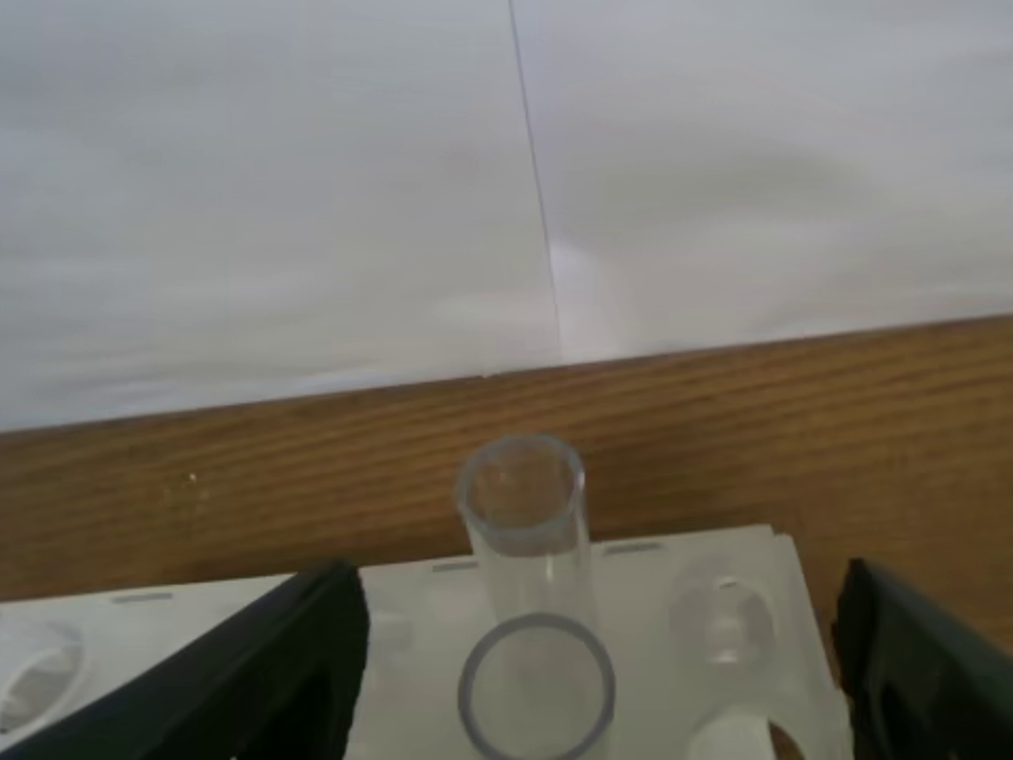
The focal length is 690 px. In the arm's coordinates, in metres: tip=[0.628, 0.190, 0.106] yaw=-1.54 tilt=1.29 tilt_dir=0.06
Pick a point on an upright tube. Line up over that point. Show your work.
Upright tube: at (520, 507)
Where the gripper would land: (614, 675)
Gap right in the picture ≈ -0.038 m
Gap up in the picture ≈ 0.087 m
Picture right, in the arm's axes = (cos(yaw), sin(yaw)) = (cos(-1.54), sin(-1.54)) = (0.031, -1.000)
Picture up, in the arm's axes = (-sin(yaw), cos(yaw)) = (1.000, 0.031)
Move = gap right × picture right + gap up × picture up = -0.038 × (0.031, -1.000) + 0.087 × (1.000, 0.031) = (0.086, 0.041) m
New position = tip + move = (0.628, 0.190) + (0.086, 0.041) = (0.714, 0.231) m
Distance to move = √(0.086² + 0.041²) = 0.095 m
Already lined up (within 0.02 m)? 0.095 ≥ 0.02, so no
